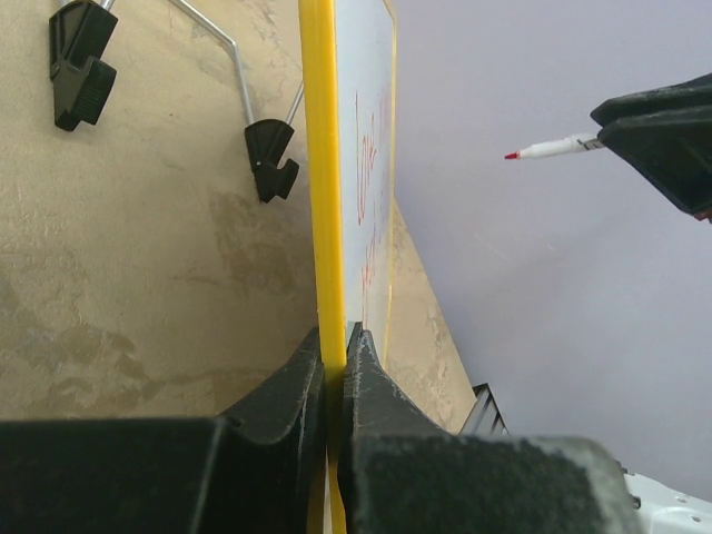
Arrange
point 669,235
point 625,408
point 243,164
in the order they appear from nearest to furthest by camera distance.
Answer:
1. point 243,164
2. point 669,235
3. point 625,408

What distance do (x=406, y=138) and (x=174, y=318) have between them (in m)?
0.525

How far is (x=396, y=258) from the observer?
568mm

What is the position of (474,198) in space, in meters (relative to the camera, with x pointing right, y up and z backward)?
(0.165, 0.107, -0.645)

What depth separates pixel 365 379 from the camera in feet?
0.315

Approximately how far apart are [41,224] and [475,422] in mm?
545

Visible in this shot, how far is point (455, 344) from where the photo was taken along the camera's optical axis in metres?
0.681

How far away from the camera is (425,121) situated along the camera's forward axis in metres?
0.661

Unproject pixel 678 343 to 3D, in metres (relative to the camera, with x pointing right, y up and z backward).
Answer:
(0.409, -0.095, -0.557)

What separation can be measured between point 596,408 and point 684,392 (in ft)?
0.354

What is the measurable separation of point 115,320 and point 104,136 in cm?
11.0

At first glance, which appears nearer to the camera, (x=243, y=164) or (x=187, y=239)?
(x=187, y=239)

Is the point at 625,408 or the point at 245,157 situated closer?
the point at 245,157

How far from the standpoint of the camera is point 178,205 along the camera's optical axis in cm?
27.2

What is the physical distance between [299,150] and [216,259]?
0.674ft

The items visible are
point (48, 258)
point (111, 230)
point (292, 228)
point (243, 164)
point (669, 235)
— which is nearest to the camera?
point (48, 258)

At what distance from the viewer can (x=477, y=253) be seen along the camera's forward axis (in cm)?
65.1

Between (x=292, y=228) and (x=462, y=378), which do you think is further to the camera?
(x=462, y=378)

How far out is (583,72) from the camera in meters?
0.567

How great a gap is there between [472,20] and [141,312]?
612mm

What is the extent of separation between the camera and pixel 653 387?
57.5 cm

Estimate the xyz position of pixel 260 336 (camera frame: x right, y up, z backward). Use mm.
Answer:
(-69, -44, -291)

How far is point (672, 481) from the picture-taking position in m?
0.578
